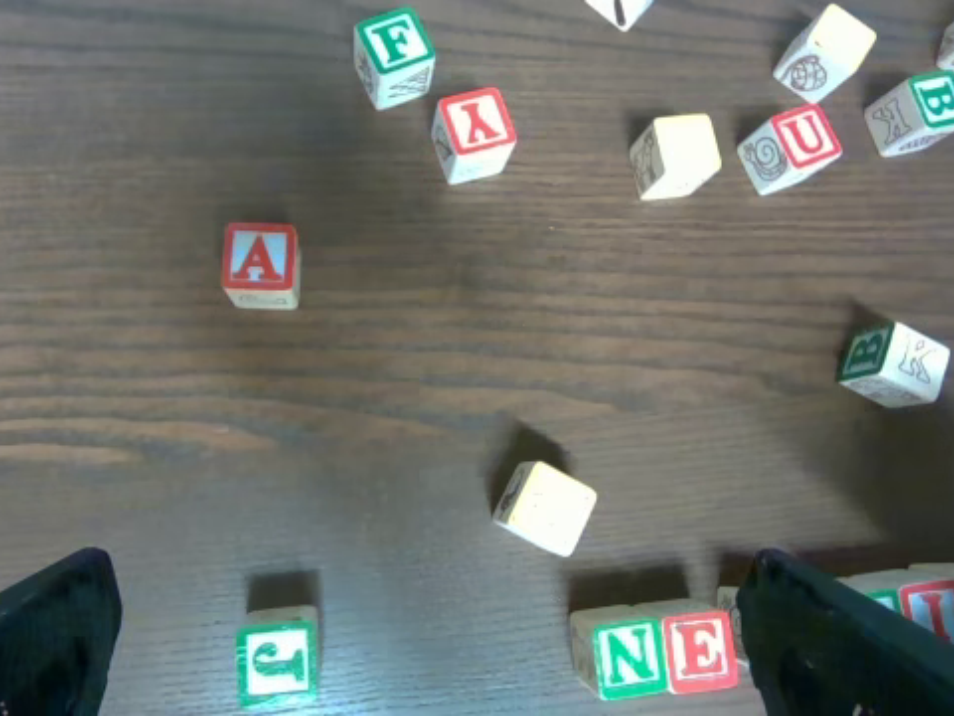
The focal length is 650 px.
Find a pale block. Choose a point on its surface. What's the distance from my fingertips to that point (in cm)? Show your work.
Where the fingertips would meet: at (417, 587), depth ~ 9.5 cm
Pale block: at (678, 148), depth ~ 30.8 cm
Forward = object depth - fingertip depth = 30.8 - 9.5 = 21.3 cm
Right of the fingertips ~ 12.3 cm
Down from the fingertips ~ -13.5 cm
Total distance = sqrt(forward**2 + right**2 + down**2) = sqrt(21.3**2 + 12.3**2 + (-13.5)**2) = 28.1 cm
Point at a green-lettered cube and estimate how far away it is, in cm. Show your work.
Position in the image: (394, 52)
Edge pixels: (356, 71), (432, 46)
Span in the image = sqrt((432 - 356)**2 + (71 - 46)**2) = 80 px
Physical span ~ 3.9 cm
Depth = focal length * physical span / span in the image = 650 * 3.9 / 80 = 31.7 cm
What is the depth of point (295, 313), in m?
0.305
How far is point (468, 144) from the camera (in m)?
0.298
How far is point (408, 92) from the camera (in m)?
0.324
